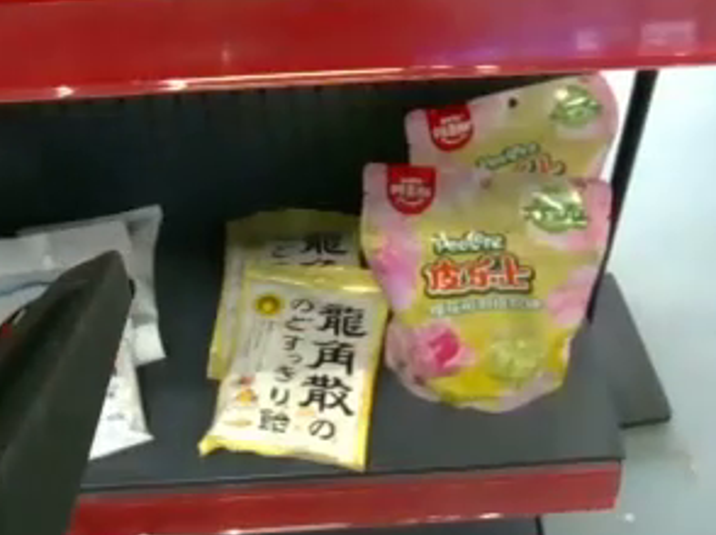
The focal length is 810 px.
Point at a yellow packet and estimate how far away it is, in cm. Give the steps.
Location: (293, 402)
Edge pixels: (234, 354), (376, 375)
Span in the image = sqrt((376 - 234)^2 + (375 - 354)^2) = 144 px
Actual span ≈ 12.1 cm
Distance = focal length * actual span / span in the image = 810 * 12.1 / 144 = 68.1 cm
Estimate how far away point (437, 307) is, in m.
0.61
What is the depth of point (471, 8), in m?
0.31
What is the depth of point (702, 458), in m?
1.21
